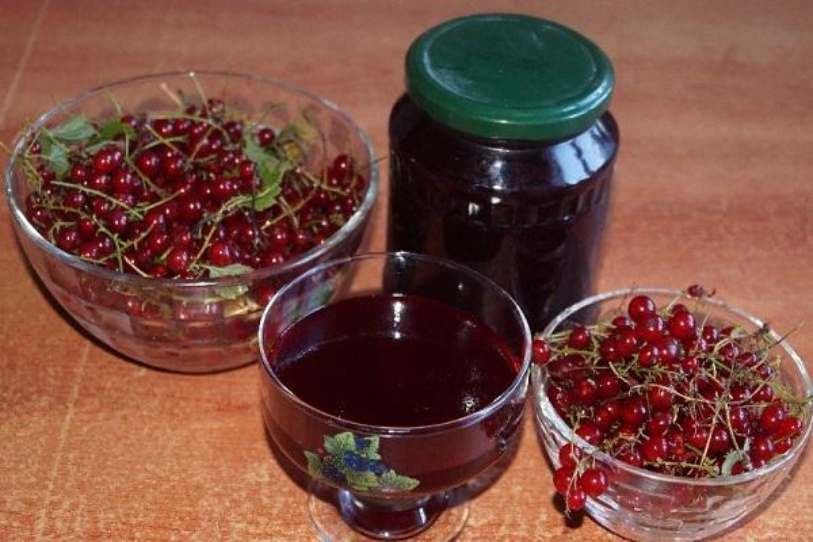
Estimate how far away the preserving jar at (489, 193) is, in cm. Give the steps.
Edge pixels: (534, 17), (534, 332)
Actual size: about 14.0 cm
Size in the image = 332 - 17 = 315 px
Focal length: about 1170 px
Distance from the camera = focal length * actual size / size in the image = 1170 * 14.0 / 315 = 52.0 cm
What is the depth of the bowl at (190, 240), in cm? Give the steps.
Edge pixels: (4, 188), (378, 188)
Actual size: about 17.9 cm
Size in the image = 378 - 4 = 374 px
Distance from the camera = focal length * actual size / size in the image = 1170 * 17.9 / 374 = 56.0 cm
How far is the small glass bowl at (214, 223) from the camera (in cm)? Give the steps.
Edge pixels: (4, 188), (377, 188)
Actual size: about 17.8 cm
Size in the image = 377 - 4 = 373 px
Distance from the camera = focal length * actual size / size in the image = 1170 * 17.8 / 373 = 55.8 cm
